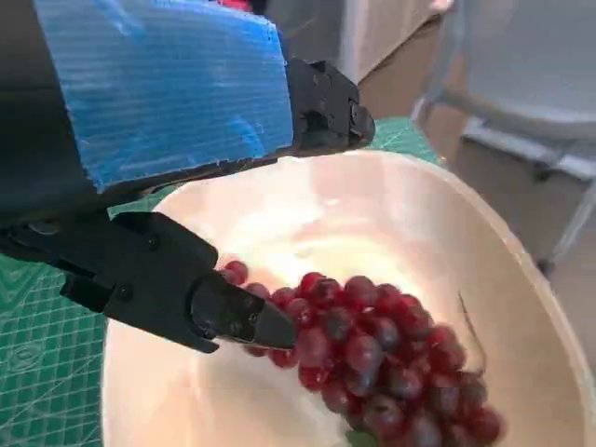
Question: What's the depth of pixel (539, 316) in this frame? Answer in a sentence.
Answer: Relative to the camera, pixel (539, 316) sits at a depth of 0.201 m.

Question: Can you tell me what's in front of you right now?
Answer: My black gripper, with blue tape on it, is over a pale bowl holding a bunch of red grapes, which sits on a green gridded mat.

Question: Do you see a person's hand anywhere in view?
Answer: No, no hand in view.

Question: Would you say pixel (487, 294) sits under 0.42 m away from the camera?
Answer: yes

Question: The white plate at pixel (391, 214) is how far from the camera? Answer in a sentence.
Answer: The white plate at pixel (391, 214) is at a depth of 0.285 m.

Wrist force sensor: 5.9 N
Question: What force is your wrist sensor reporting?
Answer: My wrist sensor is reporting 5.9 N.

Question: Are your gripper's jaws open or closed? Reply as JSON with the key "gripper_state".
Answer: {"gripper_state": "open"}

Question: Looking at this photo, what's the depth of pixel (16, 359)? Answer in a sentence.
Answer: Measured from the camera, pixel (16, 359) is 0.232 m away.

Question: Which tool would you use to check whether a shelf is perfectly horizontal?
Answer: A spirit level.

